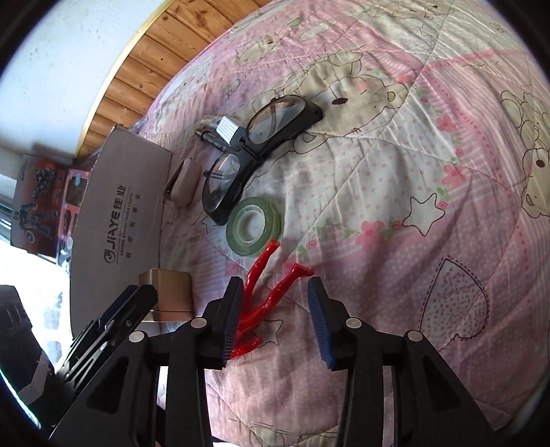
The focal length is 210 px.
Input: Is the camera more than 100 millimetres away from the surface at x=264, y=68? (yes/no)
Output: Yes.
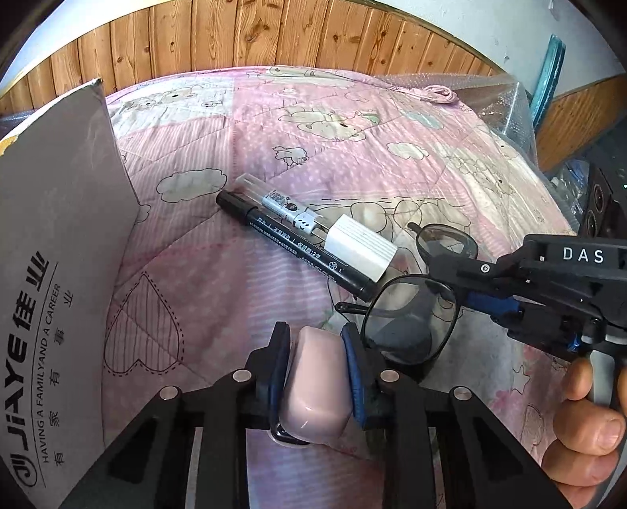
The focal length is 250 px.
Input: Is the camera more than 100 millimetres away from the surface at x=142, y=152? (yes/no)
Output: Yes.
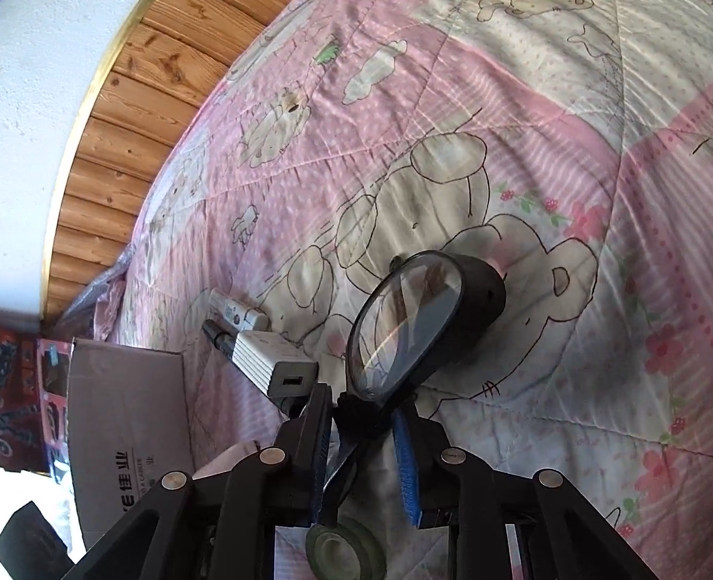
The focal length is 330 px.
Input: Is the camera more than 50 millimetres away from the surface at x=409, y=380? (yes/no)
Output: Yes.
